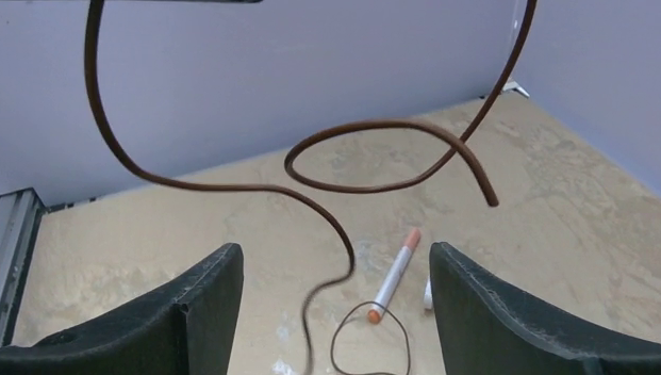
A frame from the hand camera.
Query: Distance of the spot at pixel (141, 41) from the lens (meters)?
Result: 0.563m
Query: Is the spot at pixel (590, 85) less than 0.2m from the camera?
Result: No
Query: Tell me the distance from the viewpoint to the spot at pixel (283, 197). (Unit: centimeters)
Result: 58.0cm
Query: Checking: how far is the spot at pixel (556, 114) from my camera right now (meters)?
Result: 0.661m
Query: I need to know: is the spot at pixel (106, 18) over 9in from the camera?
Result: Yes
